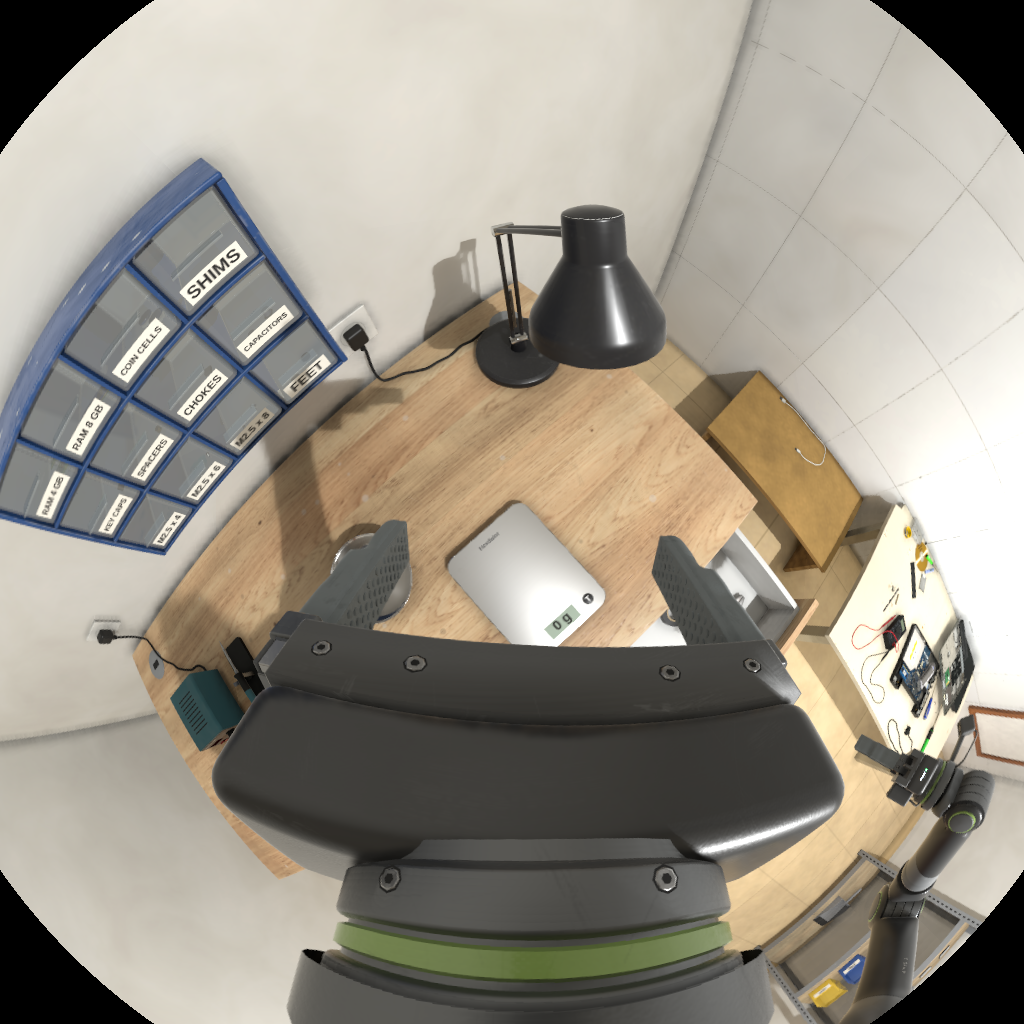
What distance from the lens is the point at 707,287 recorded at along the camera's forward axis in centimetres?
112.1

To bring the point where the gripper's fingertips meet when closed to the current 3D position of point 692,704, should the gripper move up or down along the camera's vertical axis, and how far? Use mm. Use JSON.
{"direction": "down", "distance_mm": 20}

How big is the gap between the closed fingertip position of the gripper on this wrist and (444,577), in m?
0.478

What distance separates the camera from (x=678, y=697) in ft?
0.197

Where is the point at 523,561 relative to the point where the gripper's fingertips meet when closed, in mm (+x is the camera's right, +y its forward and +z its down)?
(9, 436, 63)

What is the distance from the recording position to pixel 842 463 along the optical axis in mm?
1093

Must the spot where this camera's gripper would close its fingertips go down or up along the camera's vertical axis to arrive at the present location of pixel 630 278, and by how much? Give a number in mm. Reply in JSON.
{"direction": "up", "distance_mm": 209}

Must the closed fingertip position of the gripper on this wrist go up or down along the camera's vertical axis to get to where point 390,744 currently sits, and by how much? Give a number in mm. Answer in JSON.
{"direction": "down", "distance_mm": 20}

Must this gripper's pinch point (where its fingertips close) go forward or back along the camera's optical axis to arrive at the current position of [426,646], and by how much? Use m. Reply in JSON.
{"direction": "back", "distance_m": 0.091}

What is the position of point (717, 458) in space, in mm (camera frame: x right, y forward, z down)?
(393, 642, -102)

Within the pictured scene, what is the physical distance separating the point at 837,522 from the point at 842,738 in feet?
3.706

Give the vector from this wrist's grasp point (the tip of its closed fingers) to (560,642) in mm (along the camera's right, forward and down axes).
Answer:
(68, 407, 191)

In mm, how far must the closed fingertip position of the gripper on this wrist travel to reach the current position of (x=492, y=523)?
453

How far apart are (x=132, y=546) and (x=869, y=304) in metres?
1.703

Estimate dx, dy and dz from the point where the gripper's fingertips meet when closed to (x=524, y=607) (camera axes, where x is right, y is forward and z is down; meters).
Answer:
(0.010, 0.421, 0.135)

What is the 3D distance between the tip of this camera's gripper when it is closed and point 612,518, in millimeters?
491

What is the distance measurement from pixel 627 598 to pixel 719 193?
4.122 feet

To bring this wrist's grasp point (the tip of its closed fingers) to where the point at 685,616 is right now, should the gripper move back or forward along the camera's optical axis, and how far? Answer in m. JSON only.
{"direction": "back", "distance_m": 0.039}

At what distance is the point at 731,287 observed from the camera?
40.59 inches

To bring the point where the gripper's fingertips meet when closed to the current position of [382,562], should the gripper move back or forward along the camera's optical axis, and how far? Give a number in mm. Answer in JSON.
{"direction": "back", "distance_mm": 32}
